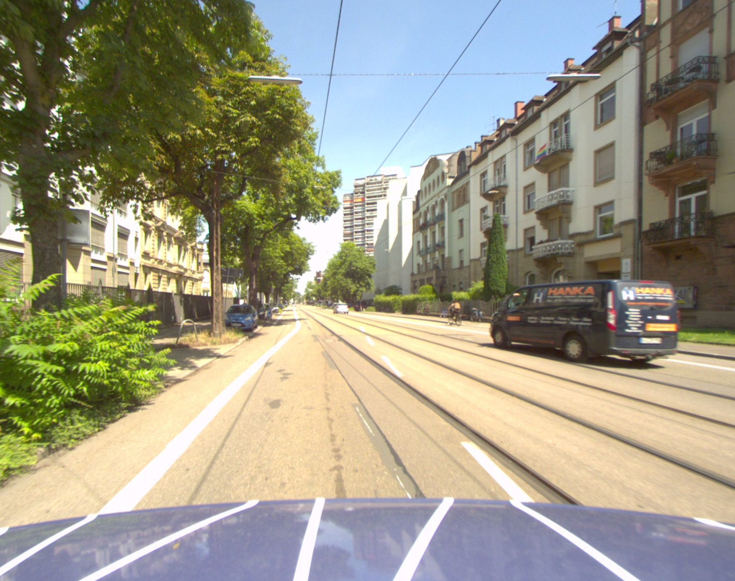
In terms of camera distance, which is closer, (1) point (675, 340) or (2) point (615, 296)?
(1) point (675, 340)

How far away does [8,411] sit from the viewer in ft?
11.4

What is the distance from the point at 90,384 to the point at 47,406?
0.55 m

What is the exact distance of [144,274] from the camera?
30985mm

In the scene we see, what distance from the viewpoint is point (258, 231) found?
928 inches

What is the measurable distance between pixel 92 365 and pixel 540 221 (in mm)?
32332

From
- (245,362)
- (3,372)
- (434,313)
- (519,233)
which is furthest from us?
(519,233)

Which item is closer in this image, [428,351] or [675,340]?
[675,340]

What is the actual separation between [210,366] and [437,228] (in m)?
43.9

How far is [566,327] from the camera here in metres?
9.81

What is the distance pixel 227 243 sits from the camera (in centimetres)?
2717

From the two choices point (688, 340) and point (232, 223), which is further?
point (232, 223)

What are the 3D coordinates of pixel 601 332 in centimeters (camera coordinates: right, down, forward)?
(496, 93, 890)

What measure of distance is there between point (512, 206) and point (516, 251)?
388 centimetres

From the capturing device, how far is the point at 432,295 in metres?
41.2

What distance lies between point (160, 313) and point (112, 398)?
1613 centimetres

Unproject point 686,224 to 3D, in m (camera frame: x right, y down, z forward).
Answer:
(17.00, -3.47, 23.20)

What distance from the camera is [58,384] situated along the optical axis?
380 centimetres

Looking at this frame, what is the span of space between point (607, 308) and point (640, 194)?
59.2 feet

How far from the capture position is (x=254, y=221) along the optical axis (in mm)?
22217

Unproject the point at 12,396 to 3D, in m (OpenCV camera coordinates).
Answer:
(-3.77, 1.12, 3.52)

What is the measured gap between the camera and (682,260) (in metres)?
20.7

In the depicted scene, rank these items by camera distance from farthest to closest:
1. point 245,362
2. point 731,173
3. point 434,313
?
point 434,313
point 731,173
point 245,362
